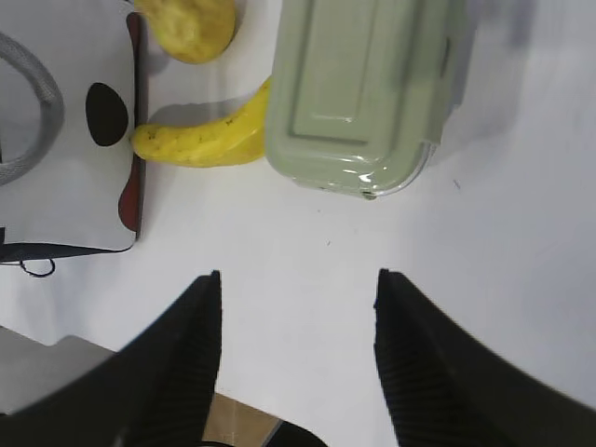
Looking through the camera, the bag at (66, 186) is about 14.1 in away.
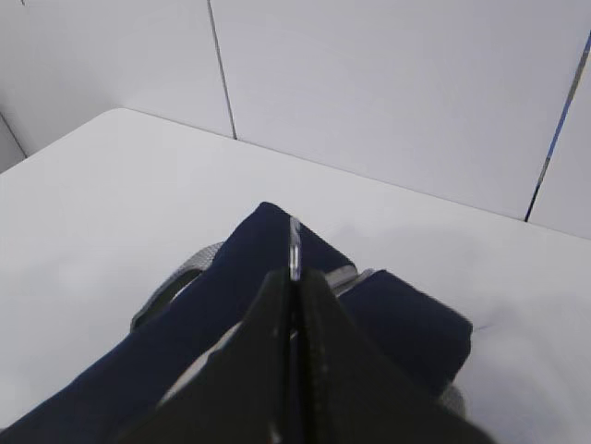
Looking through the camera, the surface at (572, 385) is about 14.1 in away.
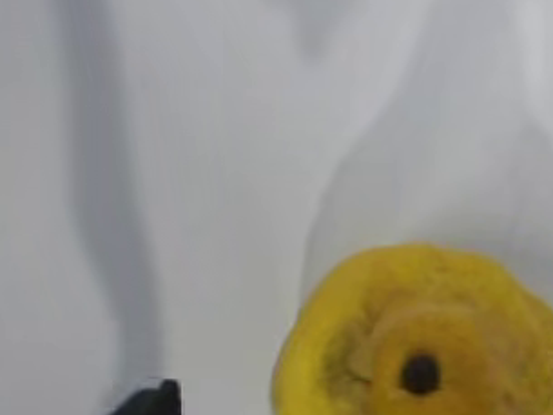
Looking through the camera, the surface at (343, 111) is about 8.8 in away.
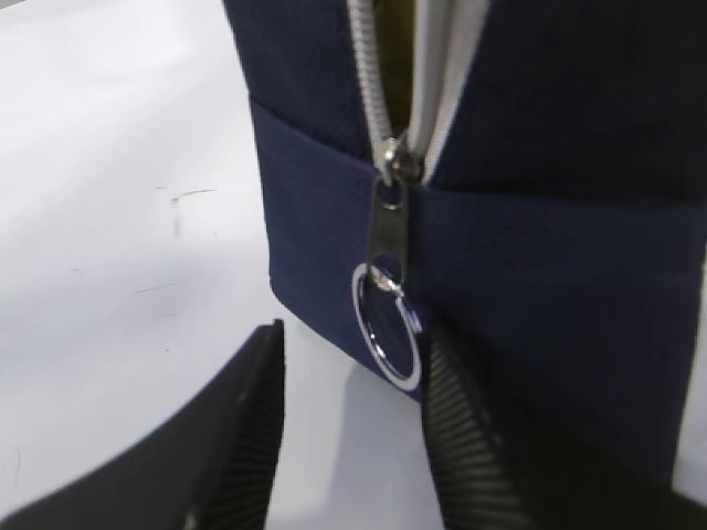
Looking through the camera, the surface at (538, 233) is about 3.6 in away.
